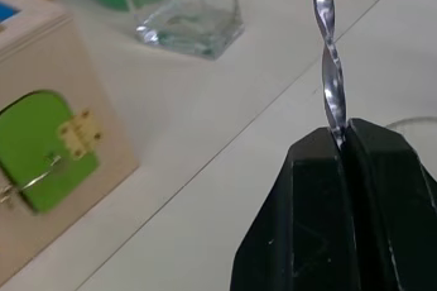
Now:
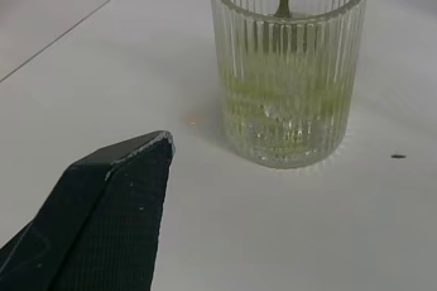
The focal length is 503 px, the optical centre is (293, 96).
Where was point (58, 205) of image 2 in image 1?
on the gripper
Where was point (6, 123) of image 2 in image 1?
[153, 271]
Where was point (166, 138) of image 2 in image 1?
on the gripper
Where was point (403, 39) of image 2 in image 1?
out of view
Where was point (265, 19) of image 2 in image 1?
hidden
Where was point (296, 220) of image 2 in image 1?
out of view
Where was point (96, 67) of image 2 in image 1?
[231, 210]
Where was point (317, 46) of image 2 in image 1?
out of view
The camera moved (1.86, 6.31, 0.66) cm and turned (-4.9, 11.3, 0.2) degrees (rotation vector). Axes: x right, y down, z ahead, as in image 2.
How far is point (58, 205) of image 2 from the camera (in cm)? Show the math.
Match in image 1: it moves with the camera, so can't triangulate
Depth by eye ≈ 6.8 cm
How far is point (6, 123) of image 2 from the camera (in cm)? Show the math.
Match in image 1: (153, 271)
Lens distortion: small
Corrected for the turn = (153, 271) rotated by (4.9, -11.3, -0.2) degrees = (44, 236)
Parallax in y = 236 − 123 = 113 px
Pixels from centre = 236 − 96 = 140 px
Depth = (focal length × move down − pixels from centre × move ahead) / parallax = (503 × 6.31 − 140 × 0.66) / 113 = (3173.93 − 92.4) / 113 = 3081.53 / 113 = 27.3 cm
